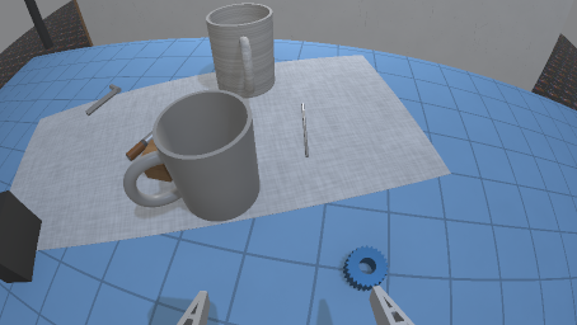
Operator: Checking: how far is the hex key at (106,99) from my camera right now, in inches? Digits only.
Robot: 12.9
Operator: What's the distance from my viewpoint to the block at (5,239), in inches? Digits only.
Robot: 6.0
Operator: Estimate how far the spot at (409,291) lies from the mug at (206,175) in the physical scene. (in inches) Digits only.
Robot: 6.7
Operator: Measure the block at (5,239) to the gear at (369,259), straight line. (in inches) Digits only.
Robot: 12.1
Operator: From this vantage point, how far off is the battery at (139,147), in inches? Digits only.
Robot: 10.4
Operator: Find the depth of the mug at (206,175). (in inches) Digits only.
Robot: 6.9
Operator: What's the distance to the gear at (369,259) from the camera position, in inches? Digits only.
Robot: 7.7
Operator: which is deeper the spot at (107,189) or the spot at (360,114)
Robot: spot at (360,114)
